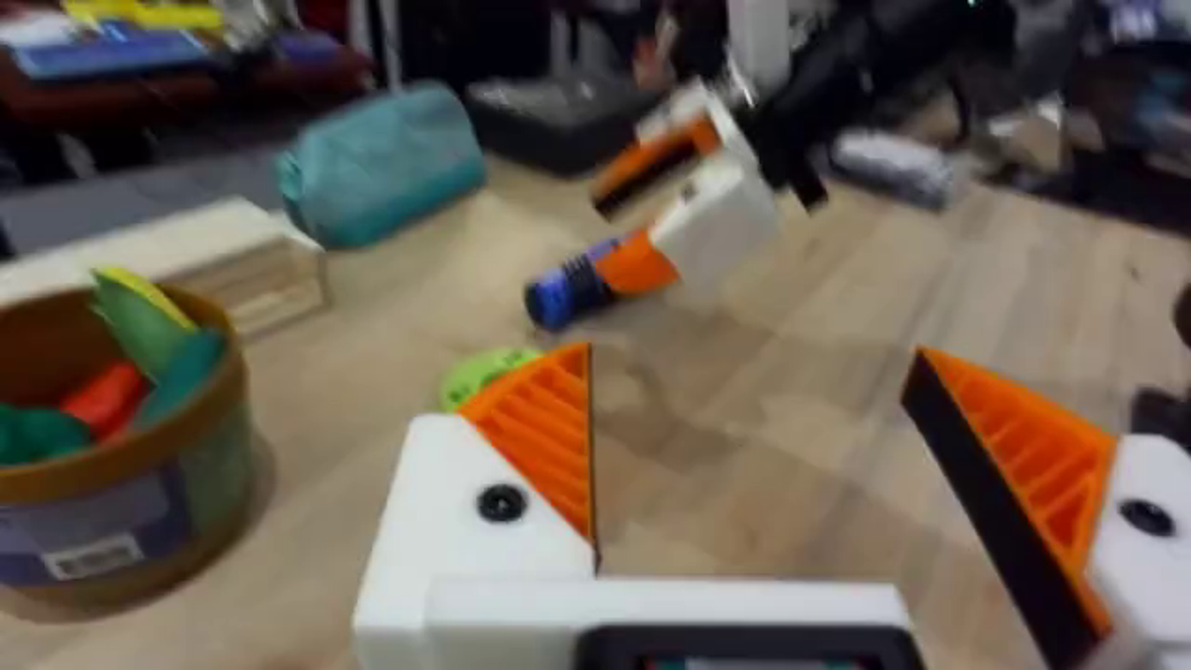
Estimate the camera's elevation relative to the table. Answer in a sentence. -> The camera is at 297 mm.
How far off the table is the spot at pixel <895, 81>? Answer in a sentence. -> It's 220 mm up.
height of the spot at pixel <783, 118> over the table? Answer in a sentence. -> It's 201 mm up.
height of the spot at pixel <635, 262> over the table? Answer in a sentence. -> It's 130 mm up.
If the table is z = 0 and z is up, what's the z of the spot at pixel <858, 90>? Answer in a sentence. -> Its height is 216 mm.
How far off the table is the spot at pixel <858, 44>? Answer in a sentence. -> It's 235 mm up.
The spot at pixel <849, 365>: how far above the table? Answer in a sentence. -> It's 0 mm up.
